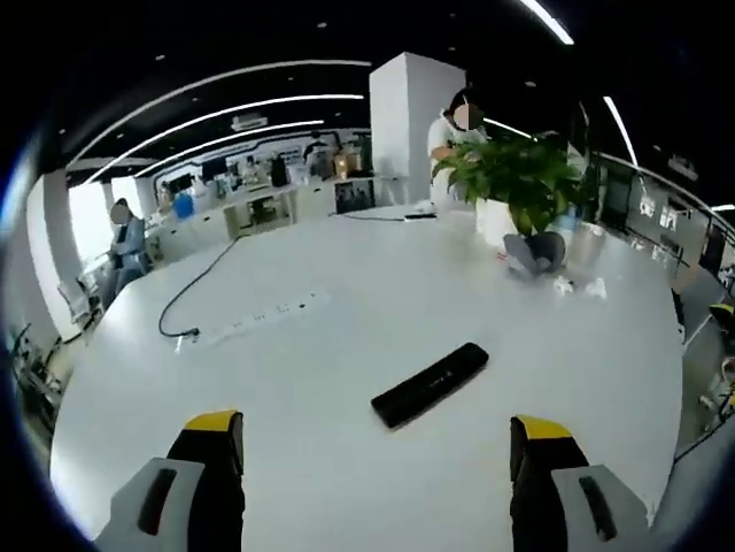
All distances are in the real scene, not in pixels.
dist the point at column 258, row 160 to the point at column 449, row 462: 4254mm
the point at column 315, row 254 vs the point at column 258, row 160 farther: The point at column 258, row 160
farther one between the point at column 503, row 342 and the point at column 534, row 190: The point at column 534, row 190
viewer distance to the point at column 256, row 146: 3040mm
